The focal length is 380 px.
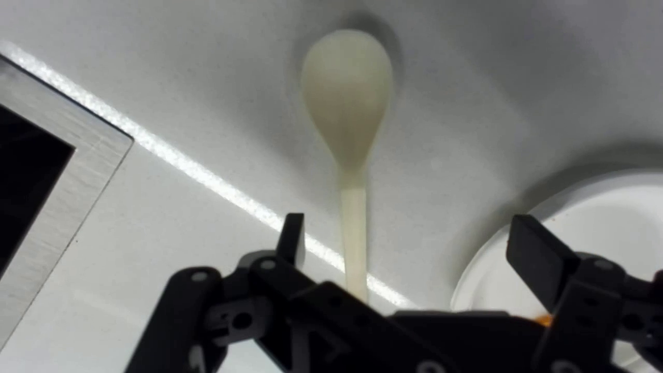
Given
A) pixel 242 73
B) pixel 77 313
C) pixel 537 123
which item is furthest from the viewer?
pixel 77 313

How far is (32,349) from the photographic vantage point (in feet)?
0.652

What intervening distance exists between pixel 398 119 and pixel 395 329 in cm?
10.3

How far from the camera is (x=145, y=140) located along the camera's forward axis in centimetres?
15.6

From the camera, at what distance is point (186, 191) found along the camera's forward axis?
0.168m

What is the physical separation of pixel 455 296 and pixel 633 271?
0.350ft

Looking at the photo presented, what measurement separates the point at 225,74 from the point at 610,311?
142 millimetres

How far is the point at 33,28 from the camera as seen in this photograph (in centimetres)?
13.5

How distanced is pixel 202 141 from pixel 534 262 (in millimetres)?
138

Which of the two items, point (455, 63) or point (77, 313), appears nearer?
point (455, 63)

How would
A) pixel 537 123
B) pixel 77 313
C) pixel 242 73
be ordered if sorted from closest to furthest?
pixel 242 73 < pixel 537 123 < pixel 77 313

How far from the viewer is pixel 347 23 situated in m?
0.144

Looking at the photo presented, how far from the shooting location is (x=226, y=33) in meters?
0.142

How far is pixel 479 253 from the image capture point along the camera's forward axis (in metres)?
0.182

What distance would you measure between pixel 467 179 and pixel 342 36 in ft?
0.289

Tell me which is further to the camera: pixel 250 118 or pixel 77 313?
pixel 77 313

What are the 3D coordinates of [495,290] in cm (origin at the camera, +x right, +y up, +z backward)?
(8.8, -5.6, -20.6)

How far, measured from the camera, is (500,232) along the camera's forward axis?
7.02 inches

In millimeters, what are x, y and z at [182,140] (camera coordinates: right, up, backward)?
(-63, 20, -157)

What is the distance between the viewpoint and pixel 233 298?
11.0 cm

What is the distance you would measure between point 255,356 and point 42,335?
0.108 meters

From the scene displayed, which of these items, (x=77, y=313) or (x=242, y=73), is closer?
(x=242, y=73)

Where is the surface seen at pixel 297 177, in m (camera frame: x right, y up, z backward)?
(-0.016, 0.005, -0.169)
